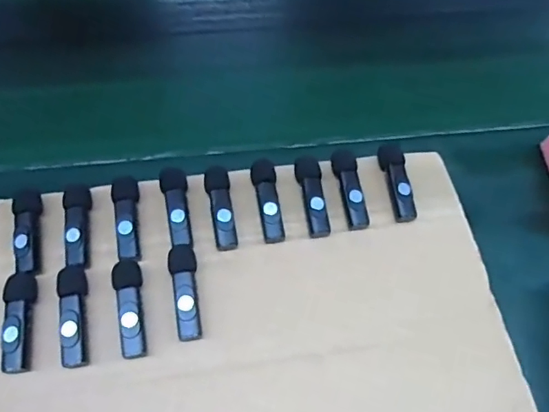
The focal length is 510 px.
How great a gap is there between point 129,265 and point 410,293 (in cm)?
20.0

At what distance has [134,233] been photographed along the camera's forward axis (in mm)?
367

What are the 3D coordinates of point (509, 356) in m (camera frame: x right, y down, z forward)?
(0.158, 0.101, 0.345)

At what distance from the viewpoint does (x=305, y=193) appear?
0.386 m

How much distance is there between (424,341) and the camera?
35.2 cm

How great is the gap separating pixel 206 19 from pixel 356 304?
0.377 m

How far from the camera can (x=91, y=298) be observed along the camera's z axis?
34.7 centimetres

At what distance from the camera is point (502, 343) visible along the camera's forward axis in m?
0.350

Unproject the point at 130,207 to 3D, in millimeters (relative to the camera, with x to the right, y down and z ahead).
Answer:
(-106, 1, 378)

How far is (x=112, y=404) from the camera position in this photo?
1.059 feet

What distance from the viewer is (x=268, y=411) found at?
327 millimetres

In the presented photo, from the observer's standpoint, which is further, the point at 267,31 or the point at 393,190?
the point at 267,31

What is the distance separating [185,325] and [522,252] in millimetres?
283

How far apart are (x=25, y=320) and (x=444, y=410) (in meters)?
0.276

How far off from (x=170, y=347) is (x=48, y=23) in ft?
2.092

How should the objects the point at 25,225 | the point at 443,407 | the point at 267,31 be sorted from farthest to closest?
the point at 267,31, the point at 25,225, the point at 443,407

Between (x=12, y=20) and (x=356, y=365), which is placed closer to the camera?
(x=356, y=365)

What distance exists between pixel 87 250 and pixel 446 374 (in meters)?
0.260

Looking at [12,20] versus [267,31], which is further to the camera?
[12,20]

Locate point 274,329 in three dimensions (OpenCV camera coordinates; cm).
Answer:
(0.0, 8.5, 35.1)

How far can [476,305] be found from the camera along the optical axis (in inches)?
14.29

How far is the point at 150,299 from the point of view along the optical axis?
0.348 meters

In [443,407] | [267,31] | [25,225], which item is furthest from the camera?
[267,31]
